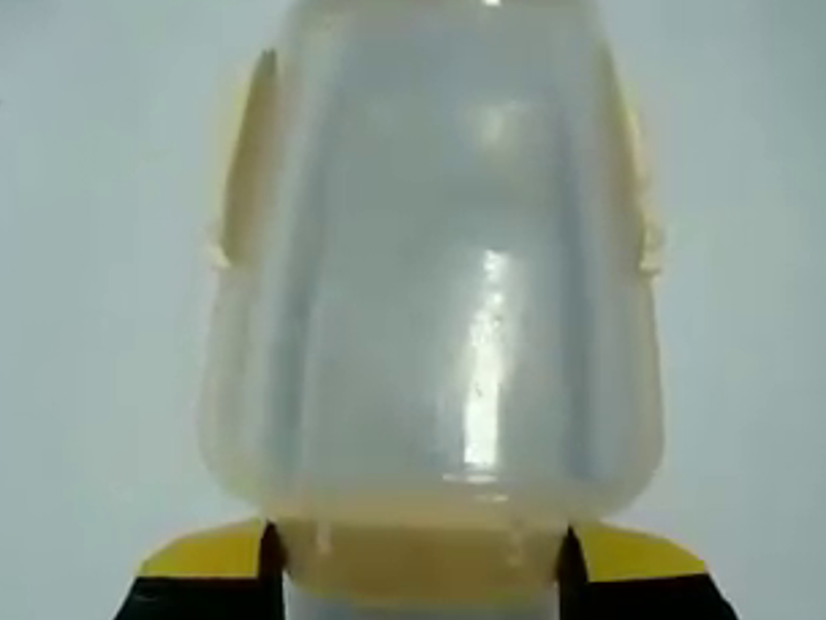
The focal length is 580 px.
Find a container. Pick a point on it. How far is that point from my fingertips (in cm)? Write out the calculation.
Where the fingertips would meet: at (404, 477), depth ≈ 12.4 cm
Container: at (433, 371), depth ≈ 19.0 cm
Ahead = object depth − fingertip depth = 19.0 − 12.4 = 6.6 cm
Right of the fingertips ≈ 0.8 cm
Down from the fingertips ≈ -1.2 cm
Total distance = √(ahead² + right² + down²) = √(6.6² + 0.8² + (-1.2)²) = 6.8 cm
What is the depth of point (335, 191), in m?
0.220
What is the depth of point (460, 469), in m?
0.174
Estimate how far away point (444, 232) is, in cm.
21.0
